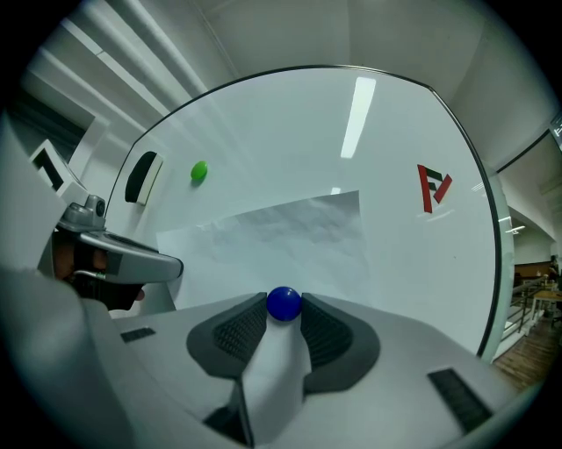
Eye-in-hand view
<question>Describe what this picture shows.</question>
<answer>A gripper holds a small blue object in front of a whiteboard that has a sheet of paper, a green object, an eraser-like item and a logo on it, with another gripper-like device at the left.</answer>
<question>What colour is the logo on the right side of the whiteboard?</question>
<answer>The logo is red and black.</answer>
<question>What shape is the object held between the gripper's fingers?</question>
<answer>Round</answer>
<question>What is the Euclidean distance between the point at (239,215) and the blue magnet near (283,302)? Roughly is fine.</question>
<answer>4 in</answer>
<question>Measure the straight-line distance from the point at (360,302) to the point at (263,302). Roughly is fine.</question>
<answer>3 in</answer>
